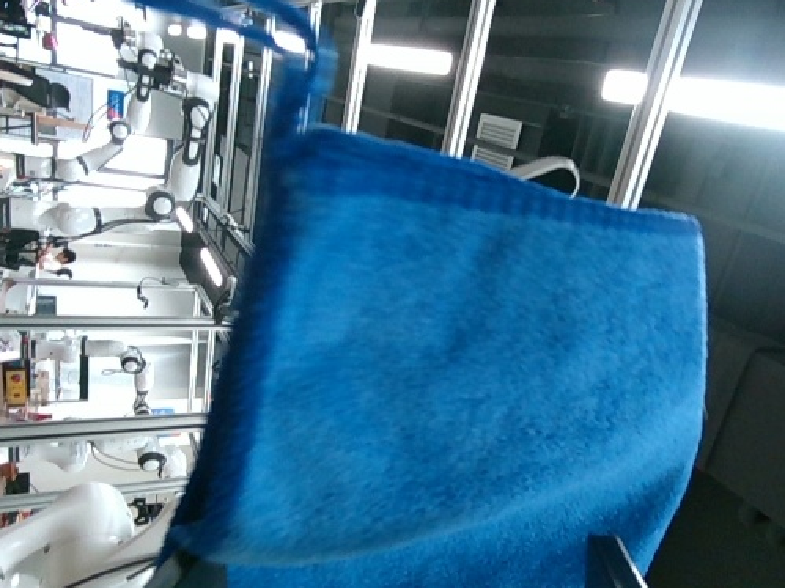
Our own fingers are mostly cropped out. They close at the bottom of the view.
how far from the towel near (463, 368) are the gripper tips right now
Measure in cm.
The gap is 6.2 cm.

